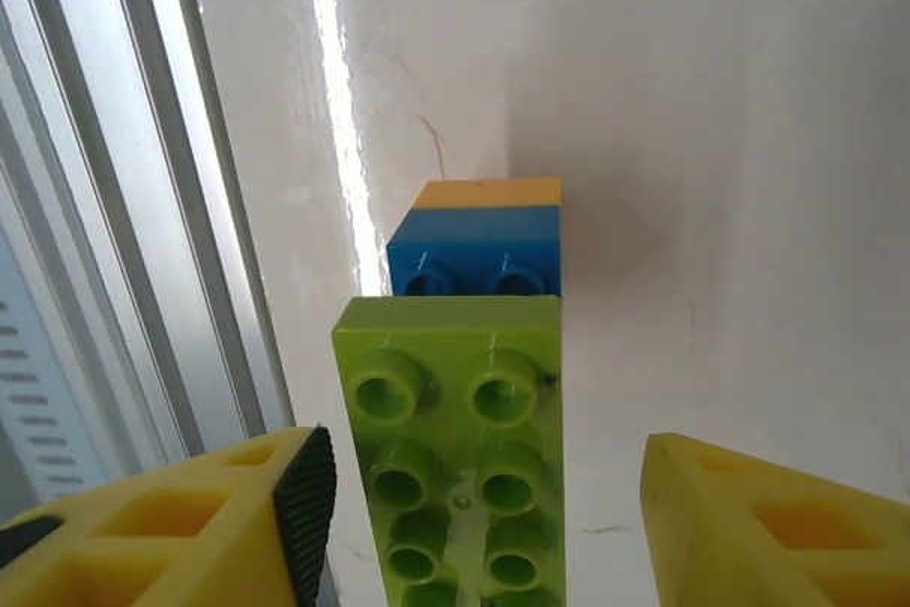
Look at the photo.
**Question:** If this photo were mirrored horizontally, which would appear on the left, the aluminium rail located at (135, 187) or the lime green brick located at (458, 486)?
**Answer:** the lime green brick

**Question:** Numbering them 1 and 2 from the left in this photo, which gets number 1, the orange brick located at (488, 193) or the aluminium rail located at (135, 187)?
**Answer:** the aluminium rail

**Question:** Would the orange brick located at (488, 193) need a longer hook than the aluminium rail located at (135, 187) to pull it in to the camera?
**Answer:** no

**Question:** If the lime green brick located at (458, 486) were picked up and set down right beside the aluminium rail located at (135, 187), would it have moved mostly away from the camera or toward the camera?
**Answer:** away from the camera

